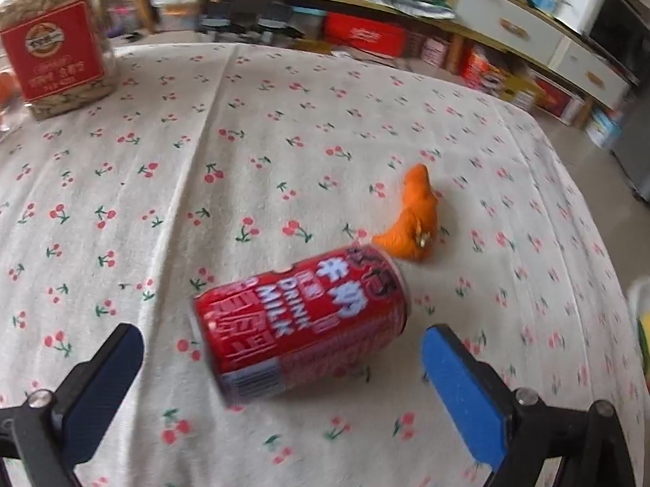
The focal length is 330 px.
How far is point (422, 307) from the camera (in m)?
0.174
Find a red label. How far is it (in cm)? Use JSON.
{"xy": [53, 51], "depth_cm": 18.6}
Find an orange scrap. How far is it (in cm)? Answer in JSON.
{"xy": [408, 239], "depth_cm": 17.9}
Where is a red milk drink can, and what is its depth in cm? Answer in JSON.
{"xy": [273, 332], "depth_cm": 11.3}
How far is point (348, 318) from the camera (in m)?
0.120
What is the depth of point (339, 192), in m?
0.213
